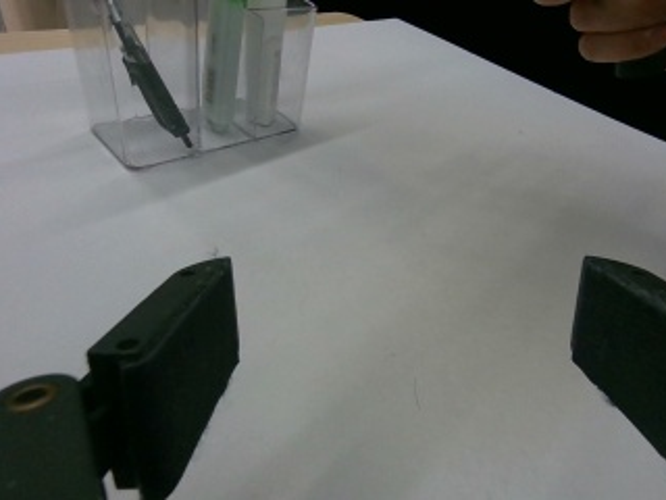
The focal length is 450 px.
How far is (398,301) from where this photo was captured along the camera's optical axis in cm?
22.6

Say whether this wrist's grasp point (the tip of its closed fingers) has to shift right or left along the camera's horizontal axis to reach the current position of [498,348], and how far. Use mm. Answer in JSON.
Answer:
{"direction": "right", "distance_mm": 61}

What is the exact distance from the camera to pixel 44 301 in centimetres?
19.3

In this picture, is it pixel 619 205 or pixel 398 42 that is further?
pixel 398 42

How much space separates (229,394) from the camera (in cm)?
17.5

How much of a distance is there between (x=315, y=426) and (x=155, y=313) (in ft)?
0.366

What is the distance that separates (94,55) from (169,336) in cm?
22.0

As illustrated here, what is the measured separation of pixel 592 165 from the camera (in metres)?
0.387

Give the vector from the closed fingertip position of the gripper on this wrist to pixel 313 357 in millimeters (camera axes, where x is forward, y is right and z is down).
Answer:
(81, -27, 38)

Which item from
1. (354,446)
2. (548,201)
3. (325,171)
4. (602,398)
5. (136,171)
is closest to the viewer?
(354,446)

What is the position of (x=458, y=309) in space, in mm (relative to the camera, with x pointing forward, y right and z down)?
(227, 65, 30)

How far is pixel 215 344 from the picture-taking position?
0.088 m

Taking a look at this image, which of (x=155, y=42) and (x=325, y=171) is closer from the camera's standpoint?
(x=155, y=42)

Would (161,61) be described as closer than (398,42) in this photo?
Yes

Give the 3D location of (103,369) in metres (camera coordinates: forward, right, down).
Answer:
(0.066, -0.032, 0.017)

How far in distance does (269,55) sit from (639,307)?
0.257 meters

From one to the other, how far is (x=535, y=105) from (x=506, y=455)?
413 millimetres

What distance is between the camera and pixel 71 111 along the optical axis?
1.002 ft

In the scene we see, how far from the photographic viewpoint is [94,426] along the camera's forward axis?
63mm

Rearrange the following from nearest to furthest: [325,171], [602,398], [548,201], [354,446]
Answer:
[354,446] → [602,398] → [325,171] → [548,201]

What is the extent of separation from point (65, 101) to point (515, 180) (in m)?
0.324

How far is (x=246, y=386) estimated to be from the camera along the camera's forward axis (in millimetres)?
179

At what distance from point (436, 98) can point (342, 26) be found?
20.2 cm

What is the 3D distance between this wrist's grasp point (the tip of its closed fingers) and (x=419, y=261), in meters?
0.142

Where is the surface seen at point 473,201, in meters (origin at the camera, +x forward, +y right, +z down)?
(0.309, 0.098, -0.034)

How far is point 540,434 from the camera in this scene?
18.1cm

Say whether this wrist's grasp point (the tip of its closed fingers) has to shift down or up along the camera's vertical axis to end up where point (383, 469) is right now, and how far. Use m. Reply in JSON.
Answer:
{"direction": "down", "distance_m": 0.072}
